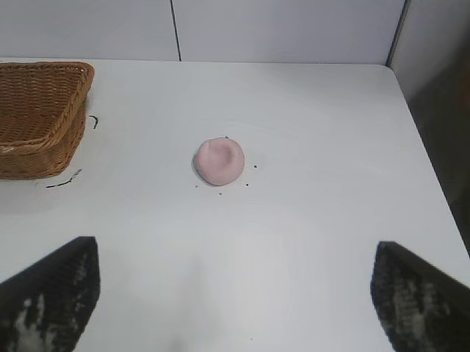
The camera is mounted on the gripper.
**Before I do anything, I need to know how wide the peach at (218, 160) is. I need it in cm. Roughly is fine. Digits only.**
7

